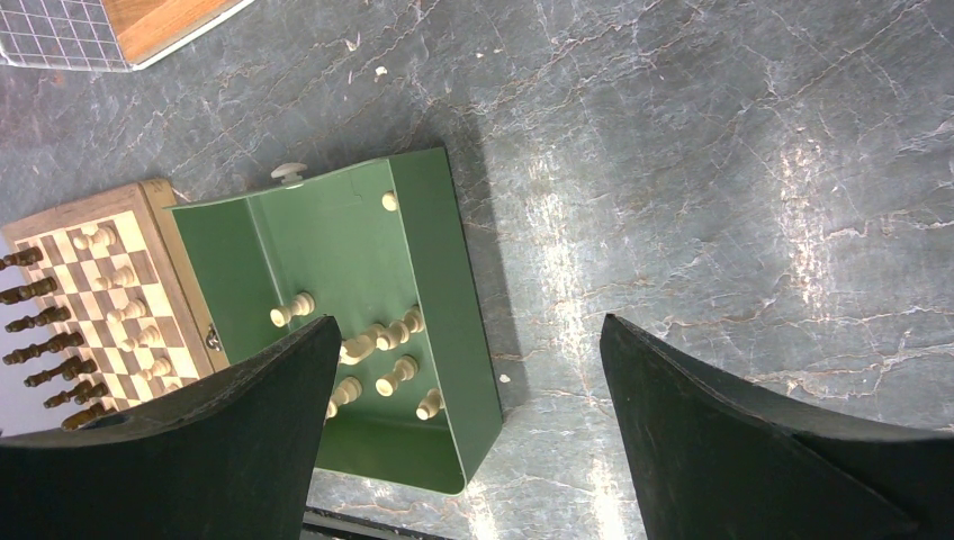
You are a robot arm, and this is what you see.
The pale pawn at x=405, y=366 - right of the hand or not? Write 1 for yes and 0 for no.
0
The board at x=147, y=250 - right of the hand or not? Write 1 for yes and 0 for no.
0
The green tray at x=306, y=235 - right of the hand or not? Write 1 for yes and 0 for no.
0
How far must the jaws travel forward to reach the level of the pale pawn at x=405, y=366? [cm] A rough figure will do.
8 cm.
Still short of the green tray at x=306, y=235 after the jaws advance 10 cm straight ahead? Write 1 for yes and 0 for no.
1
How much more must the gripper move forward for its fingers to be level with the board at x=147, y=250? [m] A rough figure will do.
0.19 m.
